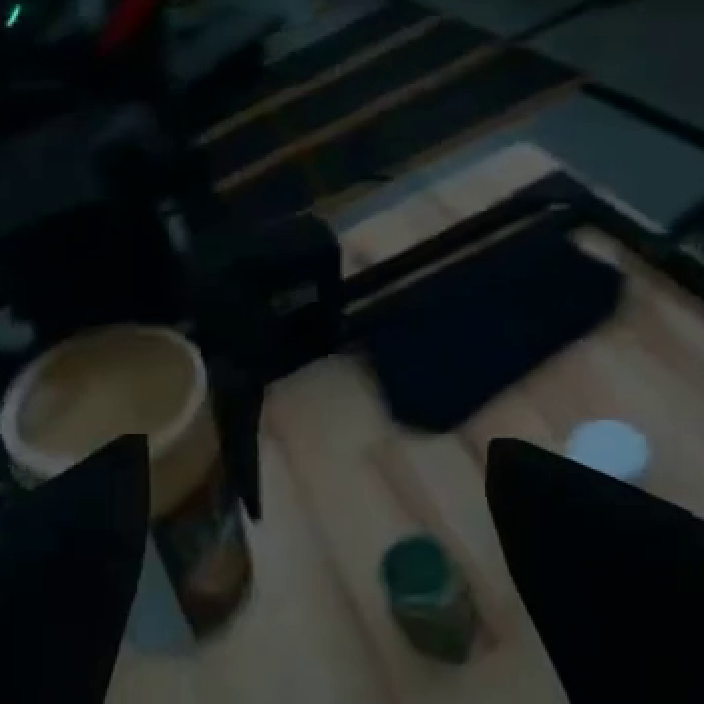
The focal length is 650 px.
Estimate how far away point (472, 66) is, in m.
2.693
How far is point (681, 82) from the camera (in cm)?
216.5
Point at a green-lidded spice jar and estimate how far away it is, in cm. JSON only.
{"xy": [426, 585], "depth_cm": 38.0}
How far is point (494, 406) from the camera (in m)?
0.573
